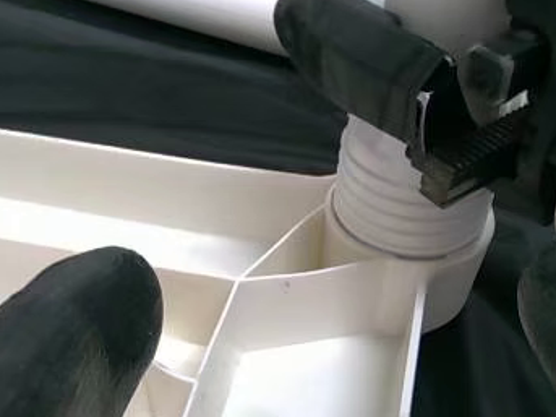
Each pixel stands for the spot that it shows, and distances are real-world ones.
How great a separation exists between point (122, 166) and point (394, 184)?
0.10m

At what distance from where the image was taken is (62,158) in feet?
0.79

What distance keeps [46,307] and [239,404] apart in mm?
123

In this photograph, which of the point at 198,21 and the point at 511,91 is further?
the point at 198,21

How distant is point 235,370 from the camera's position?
0.19 metres

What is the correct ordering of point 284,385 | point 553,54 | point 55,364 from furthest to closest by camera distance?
1. point 284,385
2. point 553,54
3. point 55,364

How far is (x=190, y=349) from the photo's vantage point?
198 millimetres

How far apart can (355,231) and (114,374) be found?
12.6 cm

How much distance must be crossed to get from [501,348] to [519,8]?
115 mm

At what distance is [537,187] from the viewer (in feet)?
0.47

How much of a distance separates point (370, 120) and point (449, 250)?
5.7 centimetres

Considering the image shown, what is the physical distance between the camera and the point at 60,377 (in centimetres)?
6.6

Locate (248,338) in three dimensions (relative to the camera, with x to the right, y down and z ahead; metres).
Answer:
(-0.009, 0.039, 0.197)

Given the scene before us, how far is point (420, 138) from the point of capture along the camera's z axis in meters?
0.14

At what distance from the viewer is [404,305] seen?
19.6cm

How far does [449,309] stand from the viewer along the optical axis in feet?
0.68

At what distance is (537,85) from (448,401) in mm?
102

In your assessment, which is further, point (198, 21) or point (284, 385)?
point (198, 21)

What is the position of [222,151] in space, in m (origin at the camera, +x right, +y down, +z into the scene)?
(-0.025, -0.025, 0.293)

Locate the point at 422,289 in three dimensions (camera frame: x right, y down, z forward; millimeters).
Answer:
(42, 24, 193)

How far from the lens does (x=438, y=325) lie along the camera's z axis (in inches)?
8.29

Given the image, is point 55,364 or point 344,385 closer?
point 55,364

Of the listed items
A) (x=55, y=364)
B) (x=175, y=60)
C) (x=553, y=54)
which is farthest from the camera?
(x=175, y=60)
